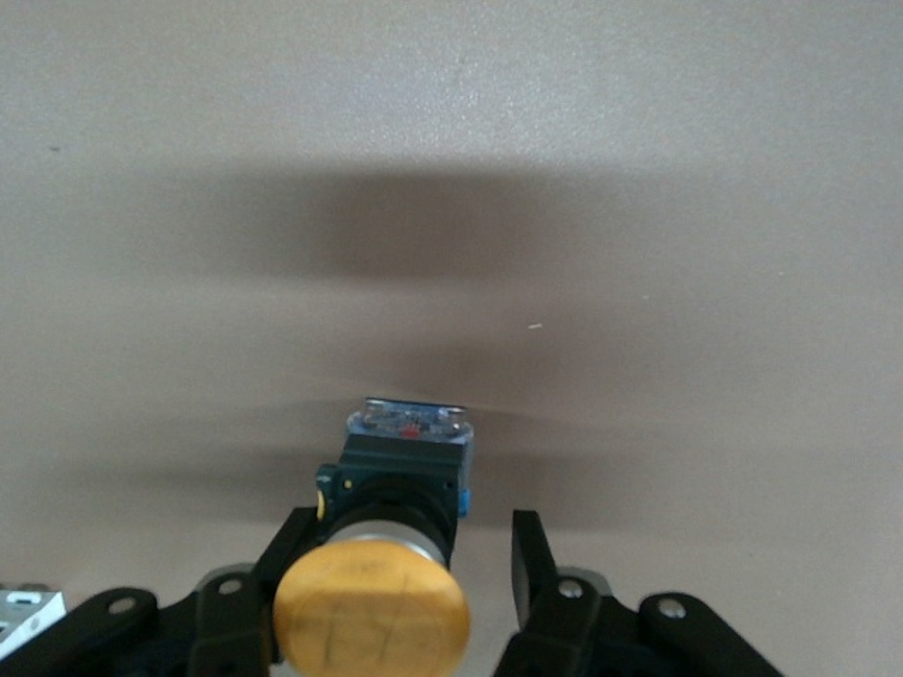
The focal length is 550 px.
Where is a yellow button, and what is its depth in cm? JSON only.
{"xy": [374, 612], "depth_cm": 10.1}
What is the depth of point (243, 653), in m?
0.087
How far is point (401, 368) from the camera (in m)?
0.169
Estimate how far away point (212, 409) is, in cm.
17.5
